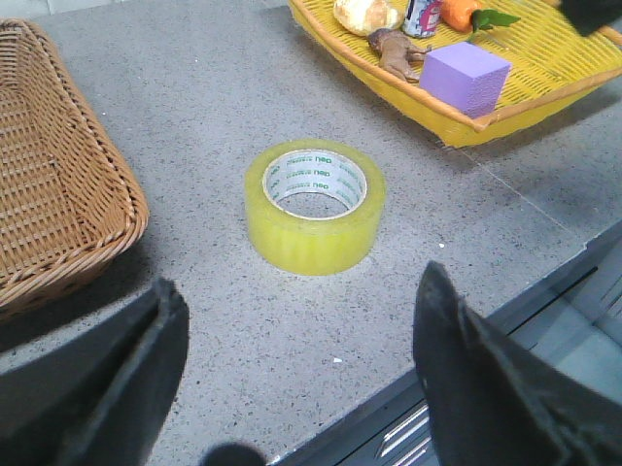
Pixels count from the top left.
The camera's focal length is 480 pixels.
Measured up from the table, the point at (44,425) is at 232 mm.
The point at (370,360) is 0 mm above the table.
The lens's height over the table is 299 mm.
